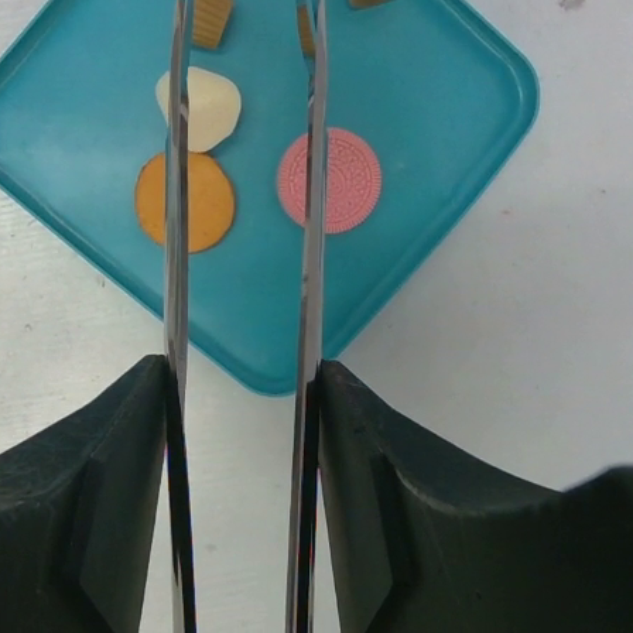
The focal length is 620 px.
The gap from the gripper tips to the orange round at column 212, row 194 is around 123 mm.
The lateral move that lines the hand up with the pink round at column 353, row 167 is 47 mm to the right.
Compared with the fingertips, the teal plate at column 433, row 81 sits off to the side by 83 mm to the right.
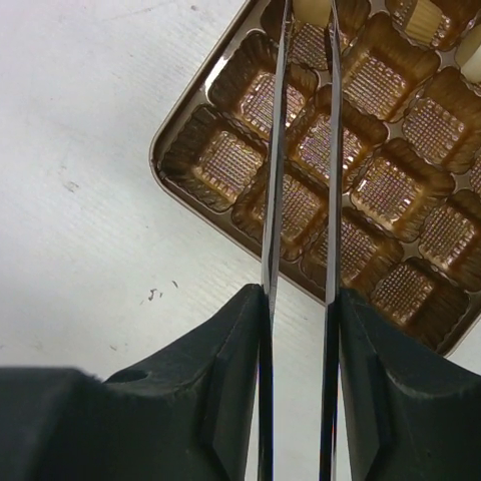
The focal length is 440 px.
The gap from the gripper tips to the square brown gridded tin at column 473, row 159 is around 147 mm.
